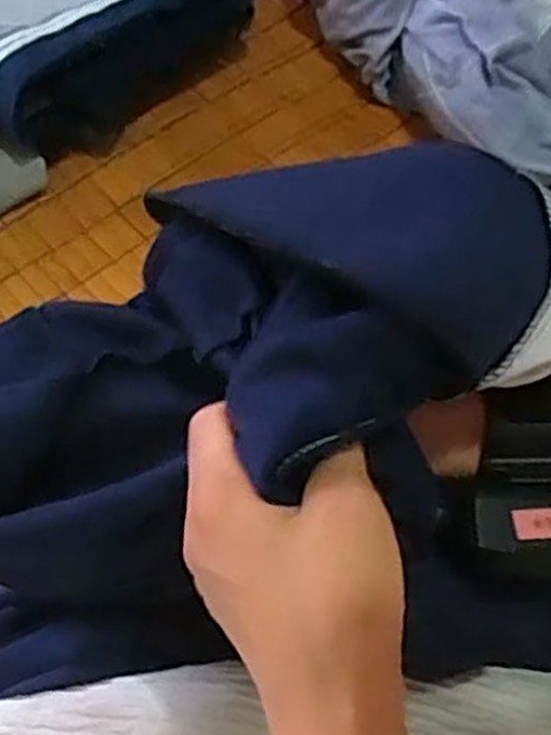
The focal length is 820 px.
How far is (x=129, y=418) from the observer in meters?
0.337

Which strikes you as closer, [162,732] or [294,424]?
[294,424]

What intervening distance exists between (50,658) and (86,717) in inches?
1.93

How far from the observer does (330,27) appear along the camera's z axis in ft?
2.439

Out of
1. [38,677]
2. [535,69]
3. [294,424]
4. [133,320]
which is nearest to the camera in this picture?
[294,424]

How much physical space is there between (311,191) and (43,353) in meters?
0.131

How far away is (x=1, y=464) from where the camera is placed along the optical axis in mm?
333

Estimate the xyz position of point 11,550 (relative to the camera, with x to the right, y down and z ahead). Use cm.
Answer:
(-11.2, 7.8, 33.0)

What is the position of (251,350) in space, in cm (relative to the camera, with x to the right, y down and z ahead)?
(-0.8, -0.5, 26.9)

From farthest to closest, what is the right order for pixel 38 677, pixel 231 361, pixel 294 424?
pixel 38 677 → pixel 231 361 → pixel 294 424

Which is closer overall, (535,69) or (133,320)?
(133,320)

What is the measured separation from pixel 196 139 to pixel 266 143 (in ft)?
0.195

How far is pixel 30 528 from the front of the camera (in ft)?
1.070

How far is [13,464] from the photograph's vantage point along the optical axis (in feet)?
1.095

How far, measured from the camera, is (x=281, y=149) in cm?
71.0

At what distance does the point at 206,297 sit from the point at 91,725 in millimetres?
228

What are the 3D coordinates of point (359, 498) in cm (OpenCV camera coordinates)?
(2.4, 3.9, 24.1)

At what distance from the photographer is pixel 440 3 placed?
70.8 cm

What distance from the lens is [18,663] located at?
430 millimetres

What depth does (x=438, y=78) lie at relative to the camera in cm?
68.7

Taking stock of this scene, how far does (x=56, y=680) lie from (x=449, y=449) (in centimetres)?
24.0

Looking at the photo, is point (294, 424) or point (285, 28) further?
point (285, 28)

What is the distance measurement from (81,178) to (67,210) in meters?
0.032
